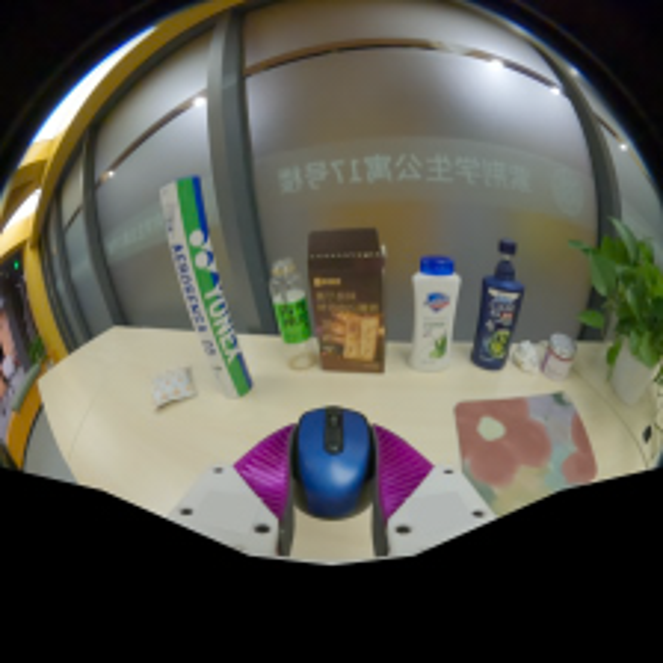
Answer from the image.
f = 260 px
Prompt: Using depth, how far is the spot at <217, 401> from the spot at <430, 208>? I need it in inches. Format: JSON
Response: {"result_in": 23.1}

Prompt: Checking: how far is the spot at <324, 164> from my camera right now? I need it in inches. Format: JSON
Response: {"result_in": 19.3}

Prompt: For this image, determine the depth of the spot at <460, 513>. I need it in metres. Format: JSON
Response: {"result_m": 0.063}

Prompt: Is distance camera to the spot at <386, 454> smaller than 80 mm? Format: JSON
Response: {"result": false}

